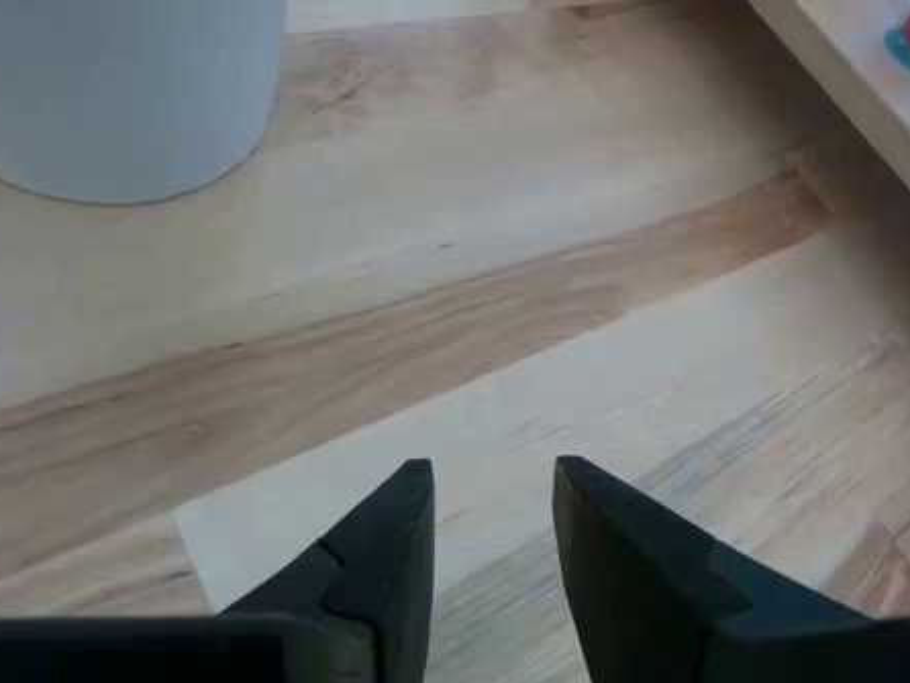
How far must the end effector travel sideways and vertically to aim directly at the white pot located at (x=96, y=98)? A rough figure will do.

78 millimetres to the left, 62 millimetres up.

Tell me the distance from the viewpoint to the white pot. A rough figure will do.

133 millimetres.

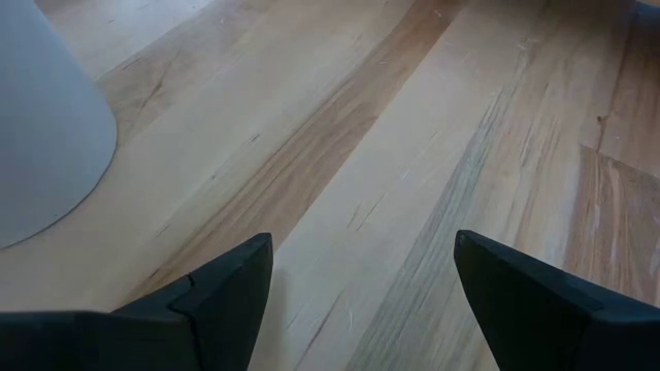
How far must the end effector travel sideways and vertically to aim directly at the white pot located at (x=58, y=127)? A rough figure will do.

104 millimetres to the left, 36 millimetres up.

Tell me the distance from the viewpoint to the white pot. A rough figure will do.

113 millimetres.

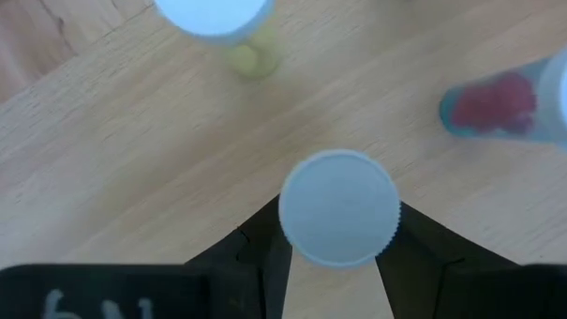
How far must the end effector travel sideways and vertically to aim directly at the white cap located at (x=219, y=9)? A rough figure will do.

28 millimetres to the left, 61 millimetres up.

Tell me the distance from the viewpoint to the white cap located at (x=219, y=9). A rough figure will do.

63 millimetres.

